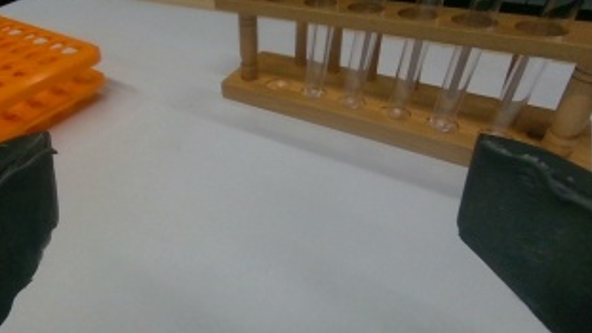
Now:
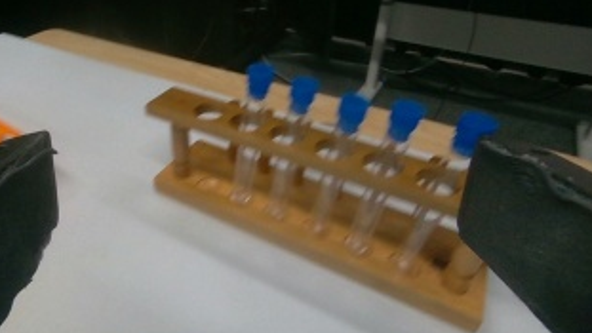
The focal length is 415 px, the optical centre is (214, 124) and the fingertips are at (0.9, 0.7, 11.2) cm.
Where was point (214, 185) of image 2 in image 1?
[282, 86]
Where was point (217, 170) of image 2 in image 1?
[286, 73]
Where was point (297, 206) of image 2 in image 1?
[374, 96]
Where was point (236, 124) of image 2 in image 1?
[310, 5]
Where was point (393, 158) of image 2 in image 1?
[485, 16]
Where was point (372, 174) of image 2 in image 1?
[462, 29]
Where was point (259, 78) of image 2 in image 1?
out of view
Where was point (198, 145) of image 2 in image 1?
[263, 55]
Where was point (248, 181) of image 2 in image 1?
[319, 79]
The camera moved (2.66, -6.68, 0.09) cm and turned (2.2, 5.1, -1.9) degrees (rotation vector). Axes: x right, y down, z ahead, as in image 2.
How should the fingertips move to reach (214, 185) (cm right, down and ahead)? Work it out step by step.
In image 1: (282, 86)
Lens distortion: small
With the camera's turn undone = (282, 86) rotated by (-2.2, -5.1, 1.9) degrees = (245, 104)
Parallax in y = 104 − 185 = -81 px
Pixels from centre = 104 − 124 = -20 px
Depth = (focal length × move down − pixels from centre × move ahead) / parallax = (415 × (-6.68) − (-20) × 0.09) / (-81) = (-2772.2 − (-1.8)) / (-81) = -2770.4 / (-81) = 34.2 cm
Right of the camera = (x − centre x) × depth / focal length = (214 − 214) × 34.2 / 415 = 0.0 cm
Down from the camera = (y − centre y) × depth / focal length = (185 − 124) × 34.2 / 415 = 5.0 cm
Offset = (right, down, depth) − fingertips = (0.0, 5.0, 34.2) − (0.9, 0.7, 11.2) = (-0.9, 4.3, 23.0) cm
Between the fingers? no
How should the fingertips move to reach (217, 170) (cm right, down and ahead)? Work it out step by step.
In image 1: (286, 73)
Lens distortion: small
With the camera's turn undone = (286, 73) rotated by (-2.2, -5.1, 1.9) degrees = (250, 91)
Parallax in y = 91 − 170 = -79 px
Pixels from centre = 91 − 124 = -33 px
Depth = (focal length × move down − pixels from centre × move ahead) / parallax = (415 × (-6.68) − (-33) × 0.09) / (-79) = (-2772.2 − (-2.97)) / (-79) = -2769.23 / (-79) = 35.1 cm
Right of the camera = (x − centre x) × depth / focal length = (217 − 214) × 35.1 / 415 = 0.3 cm
Down from the camera = (y − centre y) × depth / focal length = (170 − 124) × 35.1 / 415 = 3.9 cm
Offset = (right, down, depth) − fingertips = (0.3, 3.9, 35.1) − (0.9, 0.7, 11.2) = (-0.6, 3.2, 23.9) cm
Between the fingers? no
